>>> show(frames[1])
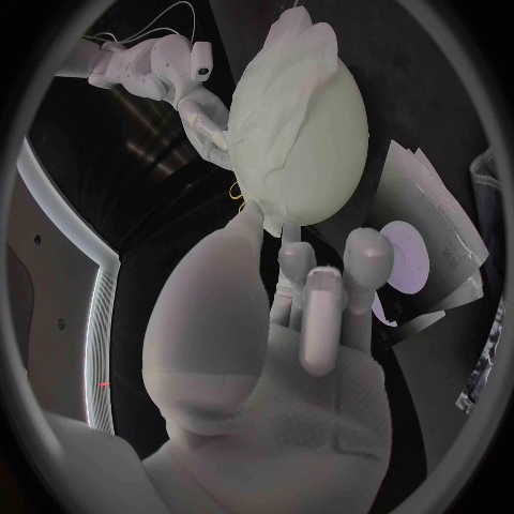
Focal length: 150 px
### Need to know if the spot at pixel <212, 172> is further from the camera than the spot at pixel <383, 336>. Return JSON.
{"estimate": true}

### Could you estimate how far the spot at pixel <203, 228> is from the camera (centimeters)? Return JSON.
{"estimate_cm": 100.3}

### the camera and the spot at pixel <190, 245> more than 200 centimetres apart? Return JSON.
{"estimate": false}

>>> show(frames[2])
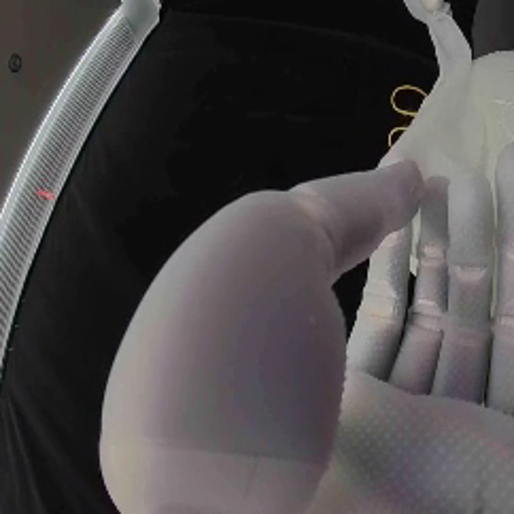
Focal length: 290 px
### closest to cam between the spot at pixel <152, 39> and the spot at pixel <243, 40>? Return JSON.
{"estimate": "spot at pixel <243, 40>"}

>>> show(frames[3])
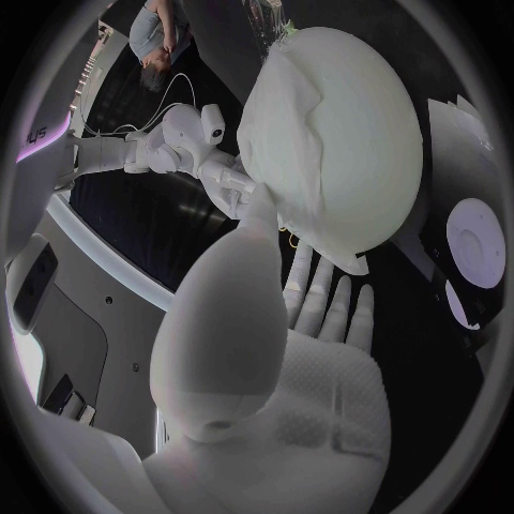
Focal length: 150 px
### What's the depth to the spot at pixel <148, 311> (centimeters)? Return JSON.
{"estimate_cm": 124.4}

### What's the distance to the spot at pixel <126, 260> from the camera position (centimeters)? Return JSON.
{"estimate_cm": 119.6}

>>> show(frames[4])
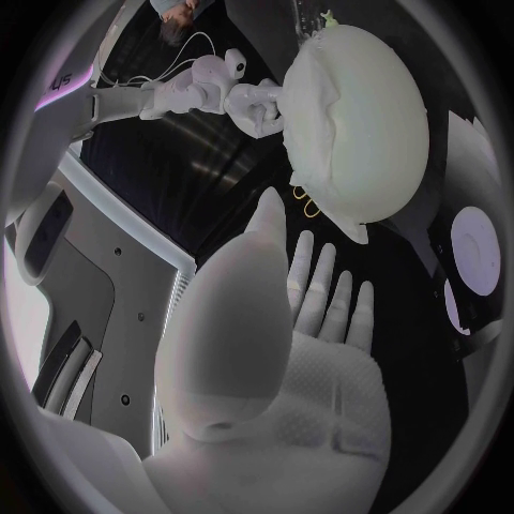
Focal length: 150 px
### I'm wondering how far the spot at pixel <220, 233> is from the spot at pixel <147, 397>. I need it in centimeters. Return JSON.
{"estimate_cm": 157.8}

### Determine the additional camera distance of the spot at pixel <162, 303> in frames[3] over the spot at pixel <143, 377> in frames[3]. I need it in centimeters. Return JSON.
{"estimate_cm": 52.6}

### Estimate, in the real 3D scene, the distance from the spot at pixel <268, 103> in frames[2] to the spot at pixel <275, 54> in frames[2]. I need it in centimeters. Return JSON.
{"estimate_cm": 22.4}

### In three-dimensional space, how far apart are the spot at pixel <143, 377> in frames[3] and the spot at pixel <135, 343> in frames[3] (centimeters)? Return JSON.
{"estimate_cm": 26.9}

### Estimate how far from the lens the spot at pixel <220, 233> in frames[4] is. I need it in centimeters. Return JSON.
{"estimate_cm": 156.8}

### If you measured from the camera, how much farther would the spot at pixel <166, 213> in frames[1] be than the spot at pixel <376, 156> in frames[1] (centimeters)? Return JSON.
{"estimate_cm": 102.1}

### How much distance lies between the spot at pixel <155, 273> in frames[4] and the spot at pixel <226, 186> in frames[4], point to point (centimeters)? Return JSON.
{"estimate_cm": 104.2}

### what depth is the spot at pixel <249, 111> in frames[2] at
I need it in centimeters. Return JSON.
{"estimate_cm": 106.4}

